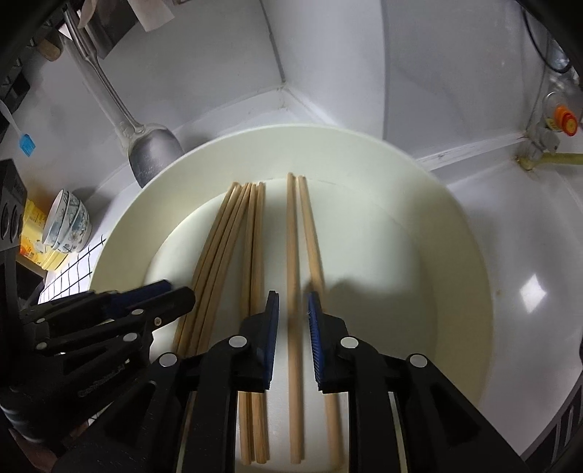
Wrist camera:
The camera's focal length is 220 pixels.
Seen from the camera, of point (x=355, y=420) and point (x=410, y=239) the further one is point (x=410, y=239).
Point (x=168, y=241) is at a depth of twenty-one centimetres.
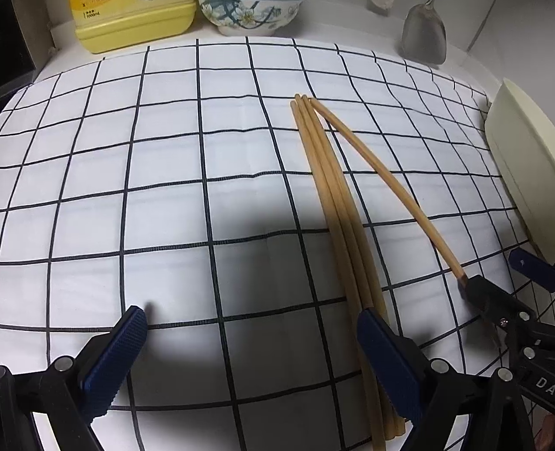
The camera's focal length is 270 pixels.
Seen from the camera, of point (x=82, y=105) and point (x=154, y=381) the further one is point (x=82, y=105).
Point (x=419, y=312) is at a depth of thirteen centimetres.
